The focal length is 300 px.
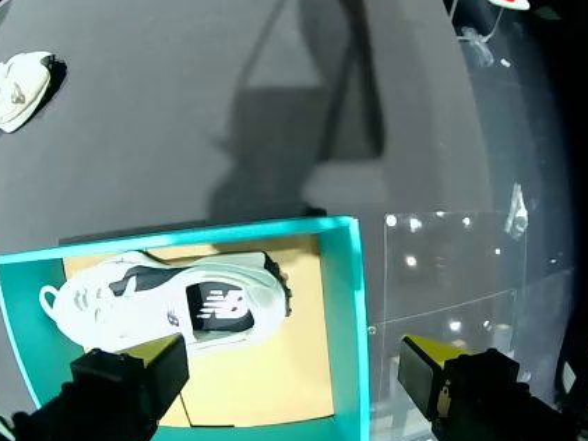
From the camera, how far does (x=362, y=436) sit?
229mm

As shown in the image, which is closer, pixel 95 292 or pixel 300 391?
pixel 95 292

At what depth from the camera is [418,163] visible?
0.372 metres

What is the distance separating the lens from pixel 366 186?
14.36 inches

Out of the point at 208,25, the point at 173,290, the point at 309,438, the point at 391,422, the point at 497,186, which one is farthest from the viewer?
the point at 497,186

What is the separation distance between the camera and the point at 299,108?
1.166ft

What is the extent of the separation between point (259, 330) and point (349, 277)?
9.1cm

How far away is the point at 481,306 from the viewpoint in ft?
1.267

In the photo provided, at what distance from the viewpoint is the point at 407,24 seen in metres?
0.371

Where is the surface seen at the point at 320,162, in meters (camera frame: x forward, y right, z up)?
(0.359, 0.032, 0.071)

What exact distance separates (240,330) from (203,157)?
20.6 cm

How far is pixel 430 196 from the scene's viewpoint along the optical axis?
375mm

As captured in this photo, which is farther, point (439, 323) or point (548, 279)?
point (548, 279)

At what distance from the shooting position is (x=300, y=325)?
1.157 feet

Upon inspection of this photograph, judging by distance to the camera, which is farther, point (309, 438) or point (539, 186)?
point (539, 186)

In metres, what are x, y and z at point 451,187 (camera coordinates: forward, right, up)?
(0.379, 0.224, 0.049)

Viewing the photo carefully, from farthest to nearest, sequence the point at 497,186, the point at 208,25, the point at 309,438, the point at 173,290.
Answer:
the point at 497,186, the point at 208,25, the point at 309,438, the point at 173,290

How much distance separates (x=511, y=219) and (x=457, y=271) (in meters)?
0.144

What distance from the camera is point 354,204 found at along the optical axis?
1.191 ft

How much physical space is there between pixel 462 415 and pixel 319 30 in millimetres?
442

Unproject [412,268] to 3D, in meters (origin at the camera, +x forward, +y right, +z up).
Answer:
(0.372, 0.160, -0.064)

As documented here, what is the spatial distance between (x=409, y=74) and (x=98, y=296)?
0.489 meters

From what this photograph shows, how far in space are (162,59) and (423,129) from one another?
377 mm
